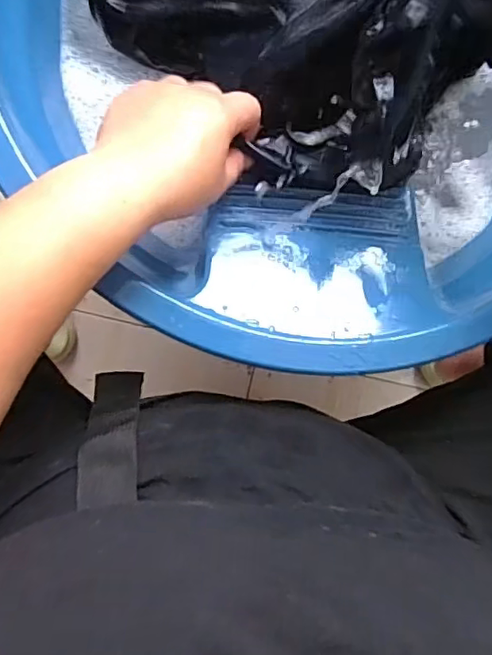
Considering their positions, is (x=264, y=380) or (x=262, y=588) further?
(x=264, y=380)

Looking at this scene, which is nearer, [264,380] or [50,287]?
[50,287]

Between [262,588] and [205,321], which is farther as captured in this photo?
[205,321]

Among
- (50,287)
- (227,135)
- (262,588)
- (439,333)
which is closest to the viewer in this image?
(262,588)

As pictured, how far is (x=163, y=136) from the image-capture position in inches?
12.54

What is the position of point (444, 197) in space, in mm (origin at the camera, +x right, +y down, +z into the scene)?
(163, -108, 462)

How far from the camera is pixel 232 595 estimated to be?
0.205 m

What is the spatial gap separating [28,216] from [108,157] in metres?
0.056

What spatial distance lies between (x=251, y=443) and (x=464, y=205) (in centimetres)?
27.0

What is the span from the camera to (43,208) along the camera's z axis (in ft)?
0.934

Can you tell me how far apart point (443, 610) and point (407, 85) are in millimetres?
258

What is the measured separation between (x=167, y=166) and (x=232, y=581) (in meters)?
0.204

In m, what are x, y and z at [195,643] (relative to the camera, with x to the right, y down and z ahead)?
(-0.015, 0.097, 0.191)

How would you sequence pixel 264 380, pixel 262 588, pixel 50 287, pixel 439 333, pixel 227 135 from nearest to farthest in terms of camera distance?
pixel 262 588 → pixel 50 287 → pixel 227 135 → pixel 439 333 → pixel 264 380

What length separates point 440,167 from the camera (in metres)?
0.460

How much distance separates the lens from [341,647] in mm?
196

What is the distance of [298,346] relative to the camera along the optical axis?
1.221 feet

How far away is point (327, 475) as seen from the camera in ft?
1.094

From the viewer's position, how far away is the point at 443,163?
18.15 inches

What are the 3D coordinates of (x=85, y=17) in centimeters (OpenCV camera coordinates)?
(-12.3, -23.9, 43.7)

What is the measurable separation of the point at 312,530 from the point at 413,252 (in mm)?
239

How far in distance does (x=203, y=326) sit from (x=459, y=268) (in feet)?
0.675

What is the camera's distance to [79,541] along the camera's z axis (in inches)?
9.00
